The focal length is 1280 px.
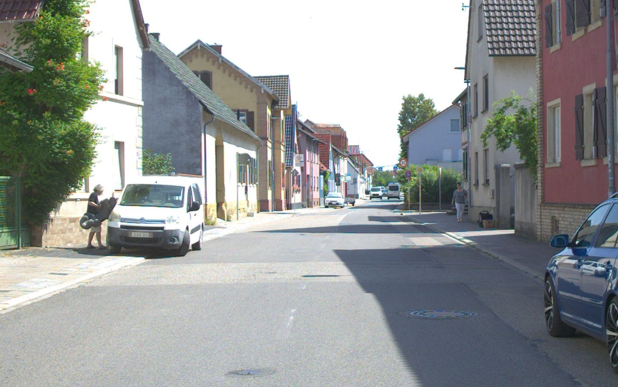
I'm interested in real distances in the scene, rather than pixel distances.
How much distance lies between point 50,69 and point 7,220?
12.2 feet

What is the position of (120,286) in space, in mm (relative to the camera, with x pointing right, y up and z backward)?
(-2827, -1387, -19218)

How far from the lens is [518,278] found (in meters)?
20.2

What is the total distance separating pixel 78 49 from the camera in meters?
29.3

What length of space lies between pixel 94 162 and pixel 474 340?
62.2 feet

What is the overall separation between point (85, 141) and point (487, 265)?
34.6ft

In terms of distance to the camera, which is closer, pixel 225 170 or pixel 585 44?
pixel 585 44

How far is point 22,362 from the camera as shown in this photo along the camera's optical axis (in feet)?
36.4

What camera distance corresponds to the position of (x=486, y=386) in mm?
9549

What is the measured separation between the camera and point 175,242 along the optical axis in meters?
27.9

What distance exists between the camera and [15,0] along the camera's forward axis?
2966 centimetres

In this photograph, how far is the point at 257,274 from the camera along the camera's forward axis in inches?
832

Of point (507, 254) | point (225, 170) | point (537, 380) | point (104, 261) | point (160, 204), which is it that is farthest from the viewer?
point (225, 170)

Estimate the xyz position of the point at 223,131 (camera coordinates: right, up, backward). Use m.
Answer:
(-3.57, 2.56, -53.21)

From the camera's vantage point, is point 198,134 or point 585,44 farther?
point 198,134

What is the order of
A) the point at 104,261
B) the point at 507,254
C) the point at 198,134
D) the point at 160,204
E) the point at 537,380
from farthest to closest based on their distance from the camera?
the point at 198,134 → the point at 160,204 → the point at 507,254 → the point at 104,261 → the point at 537,380

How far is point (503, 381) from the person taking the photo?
9722 millimetres

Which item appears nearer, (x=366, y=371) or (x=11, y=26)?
(x=366, y=371)

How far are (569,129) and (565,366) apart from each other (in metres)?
21.4

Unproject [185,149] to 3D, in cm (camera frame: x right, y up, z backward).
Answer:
(-487, 171, -5028)

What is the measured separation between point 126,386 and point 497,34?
38.0 meters

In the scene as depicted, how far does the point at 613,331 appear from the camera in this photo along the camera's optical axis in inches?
419

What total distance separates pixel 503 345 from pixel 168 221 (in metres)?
16.7
